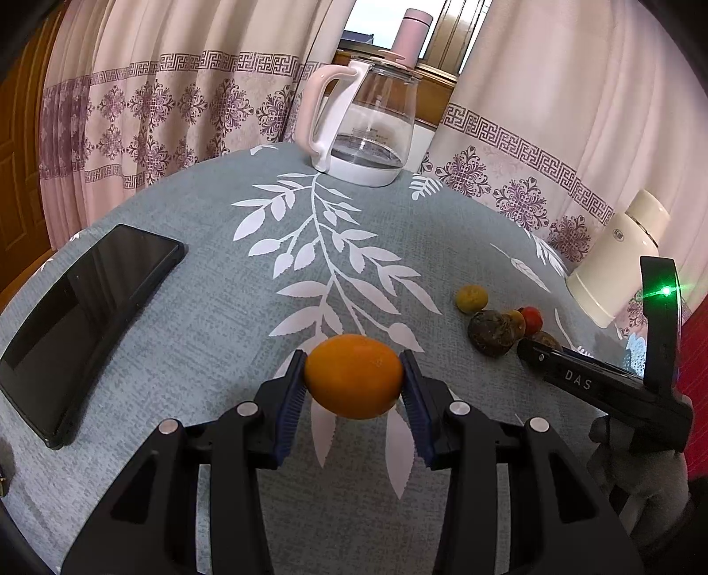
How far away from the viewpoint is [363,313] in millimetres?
188

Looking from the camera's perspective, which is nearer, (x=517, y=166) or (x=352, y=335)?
(x=352, y=335)

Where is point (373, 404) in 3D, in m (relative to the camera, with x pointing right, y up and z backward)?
(0.008, -0.044, -0.097)

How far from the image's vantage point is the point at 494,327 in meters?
0.191

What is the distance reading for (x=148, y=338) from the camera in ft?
0.389

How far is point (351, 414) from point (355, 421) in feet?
0.117

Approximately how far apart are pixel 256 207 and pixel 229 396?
18.1cm

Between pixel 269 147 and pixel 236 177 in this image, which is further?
pixel 269 147

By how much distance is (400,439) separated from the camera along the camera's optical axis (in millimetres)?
128

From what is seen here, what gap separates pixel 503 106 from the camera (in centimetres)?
39.3

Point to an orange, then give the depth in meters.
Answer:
(353, 381), 0.096 meters

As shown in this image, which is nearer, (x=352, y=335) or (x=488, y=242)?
(x=352, y=335)

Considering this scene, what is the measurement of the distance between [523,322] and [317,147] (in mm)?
326

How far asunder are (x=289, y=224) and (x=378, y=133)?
0.223m

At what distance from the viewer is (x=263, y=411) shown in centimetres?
7.4

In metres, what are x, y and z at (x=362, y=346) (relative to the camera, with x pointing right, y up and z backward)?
(0.004, -0.022, -0.104)

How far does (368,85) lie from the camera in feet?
0.946

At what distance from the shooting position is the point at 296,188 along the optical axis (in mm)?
289
